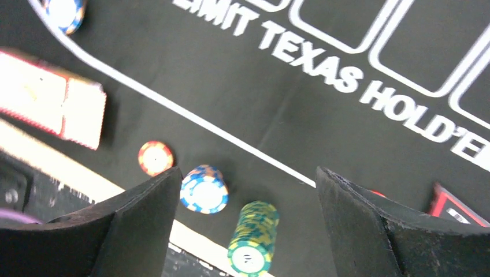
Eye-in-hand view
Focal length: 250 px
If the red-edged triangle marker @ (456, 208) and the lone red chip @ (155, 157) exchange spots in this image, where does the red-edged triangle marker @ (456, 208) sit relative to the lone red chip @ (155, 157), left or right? left
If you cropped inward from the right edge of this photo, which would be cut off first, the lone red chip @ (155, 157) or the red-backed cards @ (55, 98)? the lone red chip
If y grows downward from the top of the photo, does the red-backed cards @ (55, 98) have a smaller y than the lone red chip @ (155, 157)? yes
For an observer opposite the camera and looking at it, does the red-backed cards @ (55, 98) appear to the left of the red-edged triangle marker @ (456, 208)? no
